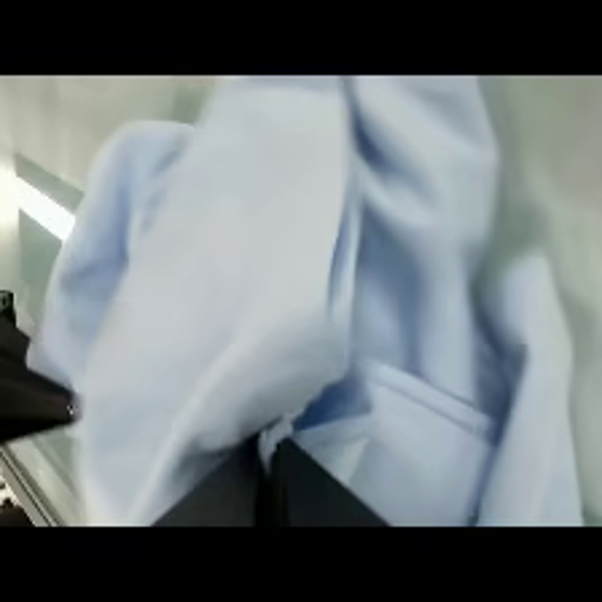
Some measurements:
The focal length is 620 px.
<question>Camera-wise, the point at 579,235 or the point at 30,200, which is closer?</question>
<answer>the point at 579,235</answer>
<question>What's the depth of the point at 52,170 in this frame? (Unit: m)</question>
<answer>0.441 meters</answer>
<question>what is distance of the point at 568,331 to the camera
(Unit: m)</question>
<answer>0.188 meters</answer>
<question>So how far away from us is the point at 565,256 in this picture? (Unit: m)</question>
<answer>0.182 meters</answer>
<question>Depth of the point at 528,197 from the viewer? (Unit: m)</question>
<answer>0.186 meters</answer>
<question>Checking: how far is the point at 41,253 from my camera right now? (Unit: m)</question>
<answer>0.494 meters</answer>
